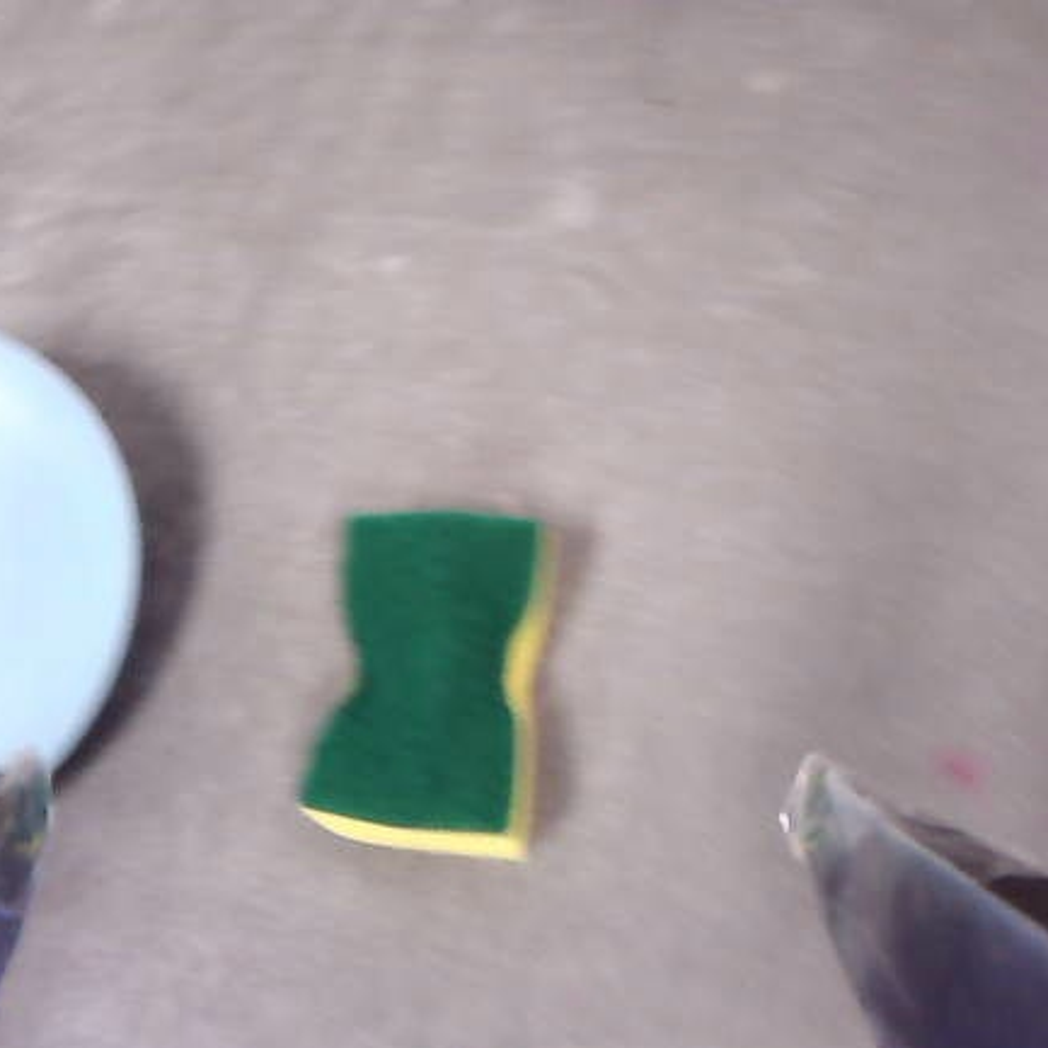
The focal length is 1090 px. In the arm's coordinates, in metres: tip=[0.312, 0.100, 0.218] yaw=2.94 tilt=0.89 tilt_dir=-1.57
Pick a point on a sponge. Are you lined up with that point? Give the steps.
Sponge: at (424, 756)
Spot straight below the gripper: (592, 1005)
Gap right in the picture ≈ -0.042 m
Gap up in the picture ≈ 0.064 m
Picture right, in the arm's axes = (cos(yaw), sin(yaw)) = (cos(2.94), sin(2.94)) = (-0.980, 0.200)
Picture up, in the arm's axes = (-sin(yaw), cos(yaw)) = (-0.200, -0.980)
Move = gap right * picture right + gap up * picture up = -0.042 * (-0.980, 0.200) + 0.064 * (-0.200, -0.980) = (0.028, -0.071) m
New position = tip + move = (0.312, 0.100) + (0.028, -0.071) = (0.340, 0.029) m
Length of the move = sqrt(0.028^2 + (-0.071)^2) = 0.076 m
Lined up (within 0.02 m)? 0.076 >= 0.02, so no
